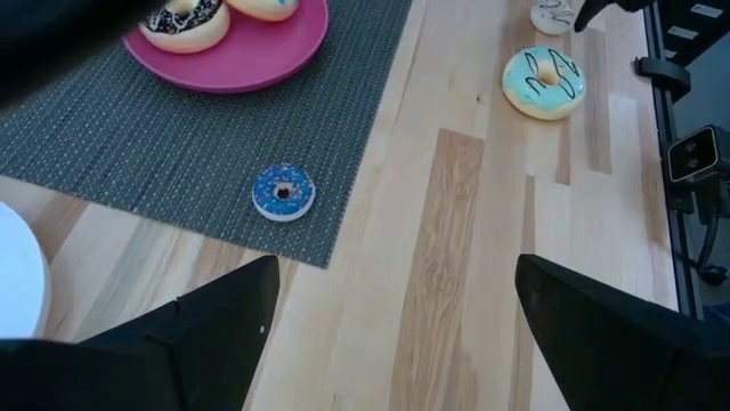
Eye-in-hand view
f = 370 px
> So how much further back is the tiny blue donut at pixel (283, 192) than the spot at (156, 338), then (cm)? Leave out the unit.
24.6
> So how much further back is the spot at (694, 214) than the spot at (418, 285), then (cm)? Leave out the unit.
5.2
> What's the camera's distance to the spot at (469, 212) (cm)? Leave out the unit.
32.6
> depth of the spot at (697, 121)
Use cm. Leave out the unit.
40.6
